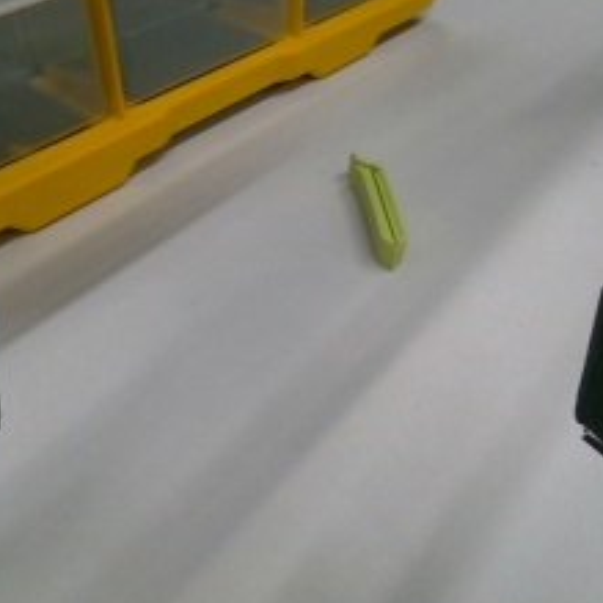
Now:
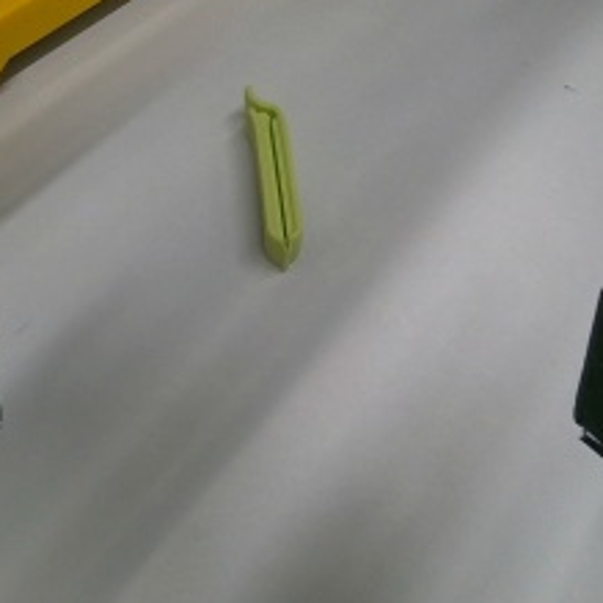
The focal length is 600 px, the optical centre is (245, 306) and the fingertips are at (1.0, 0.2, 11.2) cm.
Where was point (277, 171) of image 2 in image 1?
[382, 201]
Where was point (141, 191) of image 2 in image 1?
[276, 220]
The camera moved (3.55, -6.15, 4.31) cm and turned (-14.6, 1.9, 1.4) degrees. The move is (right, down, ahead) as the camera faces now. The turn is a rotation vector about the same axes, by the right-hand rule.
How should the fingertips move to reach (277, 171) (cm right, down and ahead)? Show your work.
In image 1: (382, 201)
Lens distortion: small
With the camera's turn undone = (382, 201) rotated by (14.6, -1.9, -1.4) degrees = (367, 30)
Parallax in y = 30 - 171 = -141 px
Pixels from centre = 30 - 306 = -276 px
Depth = (focal length * move down - pixels from centre * move ahead) / parallax = (600 * (-6.15) - (-276) * 4.31) / (-141) = (-3690 - (-1189.56)) / (-141) = -2500.44 / (-141) = 17.7 cm
Right of the camera = (x - centre x) * depth / focal length = (277 - 245) * 17.7 / 600 = 0.9 cm
Down from the camera = (y - centre y) * depth / focal length = (171 - 306) * 17.7 / 600 = -4.0 cm
From the fingertips = (right, down, depth) - fingertips = (0.9, -4.0, 17.7) - (1.0, 0.2, 11.2) = (-0.1, -4.2, 6.5) cm
If I closed now, would that point be between the fingertips? no
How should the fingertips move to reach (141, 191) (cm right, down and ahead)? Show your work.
In image 1: (276, 220)
Lens distortion: small
With the camera's turn undone = (276, 220) rotated by (14.6, -1.9, -1.4) degrees = (253, 54)
Parallax in y = 54 - 191 = -137 px
Pixels from centre = 54 - 306 = -252 px
Depth = (focal length * move down - pixels from centre * move ahead) / parallax = (600 * (-6.15) - (-252) * 4.31) / (-137) = (-3690 - (-1086.12)) / (-137) = -2603.88 / (-137) = 19.0 cm
Right of the camera = (x - centre x) * depth / focal length = (141 - 245) * 19.0 / 600 = -3.3 cm
Down from the camera = (y - centre y) * depth / focal length = (191 - 306) * 19.0 / 600 = -3.6 cm
From the fingertips = (right, down, depth) - fingertips = (-3.3, -3.6, 19.0) - (1.0, 0.2, 11.2) = (-4.3, -3.8, 7.8) cm
If I closed now, would that point be between the fingertips? no
